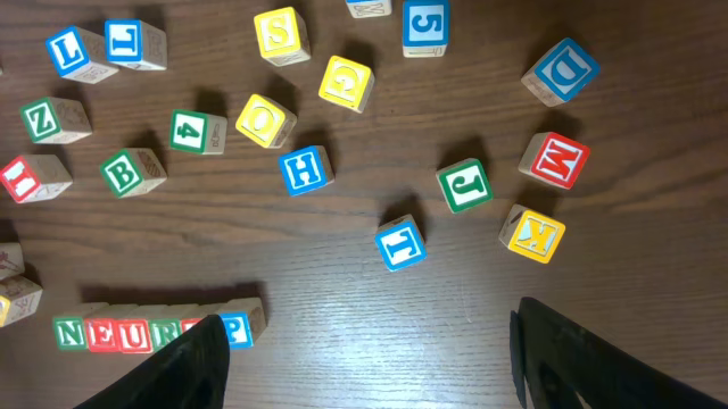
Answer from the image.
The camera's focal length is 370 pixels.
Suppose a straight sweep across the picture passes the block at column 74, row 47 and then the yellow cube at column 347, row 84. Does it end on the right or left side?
Right
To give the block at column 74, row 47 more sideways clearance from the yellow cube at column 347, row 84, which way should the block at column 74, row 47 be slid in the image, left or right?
Left
